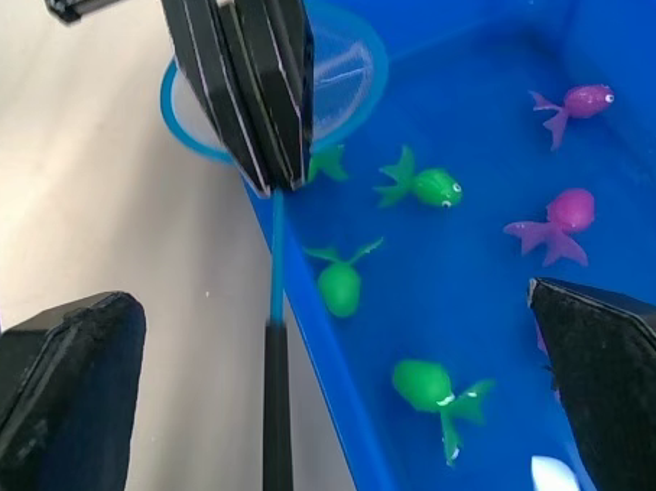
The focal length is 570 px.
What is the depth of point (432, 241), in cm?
24.3
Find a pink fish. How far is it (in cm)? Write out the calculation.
Location: (570, 213)
Edges: (505, 227), (587, 227)
Size in the image = 587 − 505 = 82 px
True size ≈ 3.2 cm
Distance from the camera = focal length × true size / size in the image = 570 × 3.2 / 82 = 22.2 cm
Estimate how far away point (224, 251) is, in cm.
26.8
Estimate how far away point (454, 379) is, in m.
0.213
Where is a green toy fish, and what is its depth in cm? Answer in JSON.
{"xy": [338, 282], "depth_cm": 23.0}
